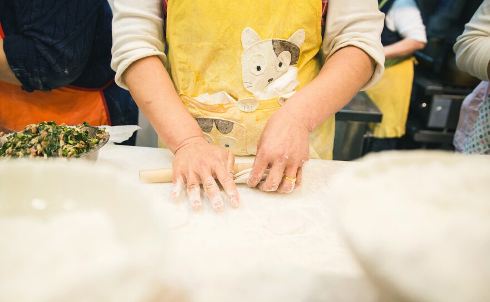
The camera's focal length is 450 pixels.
At what distance from the camera does the wooden rolling pin appear? It's about 0.80 metres away.
How far back from the lens is the yellow apron near [392, 99]? Roughly 2.03 metres from the viewpoint.
